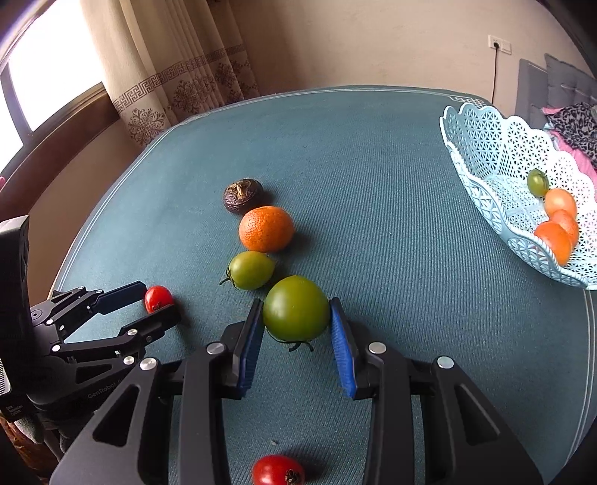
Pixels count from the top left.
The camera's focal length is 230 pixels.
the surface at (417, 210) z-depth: 16.8 cm
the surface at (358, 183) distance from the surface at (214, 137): 28.0 cm
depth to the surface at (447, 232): 15.0 cm
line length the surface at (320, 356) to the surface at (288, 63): 144.4 cm
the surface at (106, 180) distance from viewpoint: 49.6 cm
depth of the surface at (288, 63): 102.6 cm
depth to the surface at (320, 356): 12.5 cm
